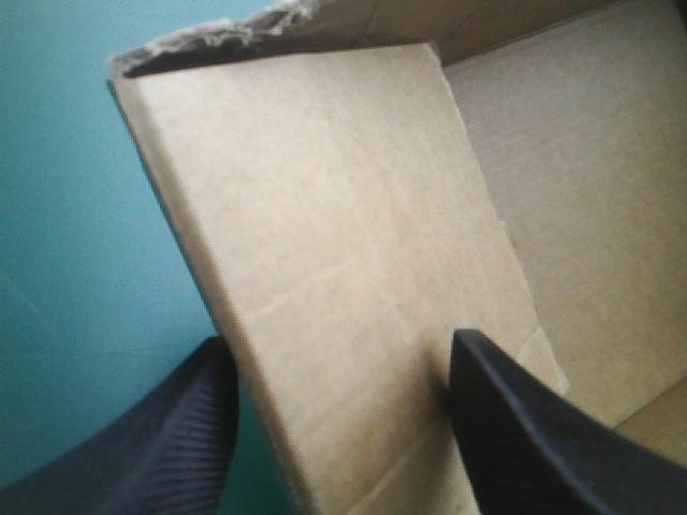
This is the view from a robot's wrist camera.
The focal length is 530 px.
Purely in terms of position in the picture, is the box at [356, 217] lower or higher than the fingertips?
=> higher
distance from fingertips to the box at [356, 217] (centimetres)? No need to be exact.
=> 3 cm
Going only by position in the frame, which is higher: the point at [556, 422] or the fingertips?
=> the fingertips
